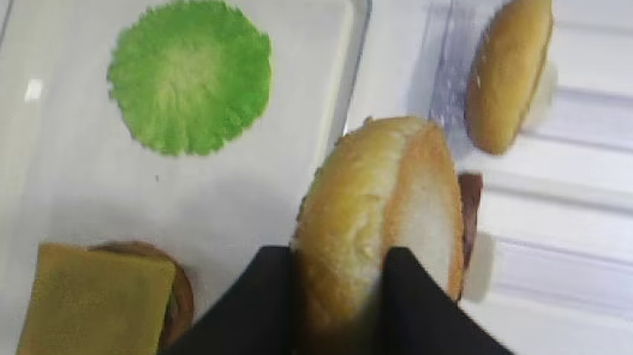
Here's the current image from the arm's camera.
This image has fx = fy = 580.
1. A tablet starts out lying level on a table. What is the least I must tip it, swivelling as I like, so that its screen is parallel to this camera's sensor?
14°
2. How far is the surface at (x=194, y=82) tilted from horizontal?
0°
